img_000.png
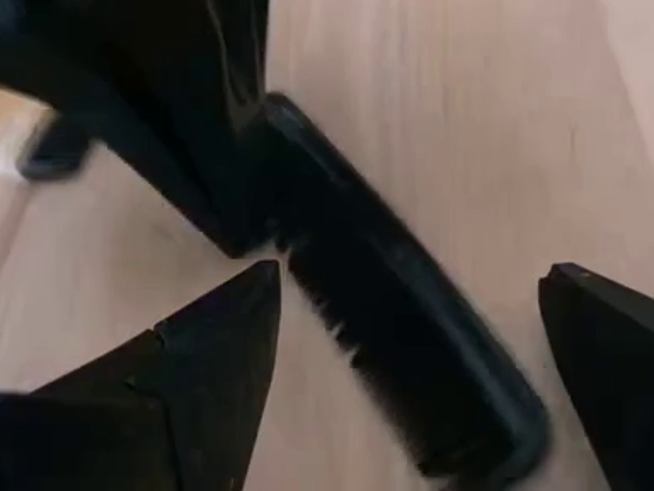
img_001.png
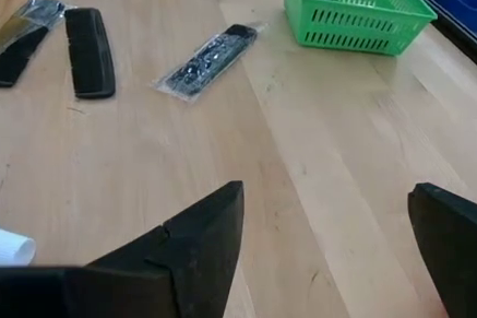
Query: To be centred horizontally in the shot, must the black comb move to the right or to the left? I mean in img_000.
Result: left
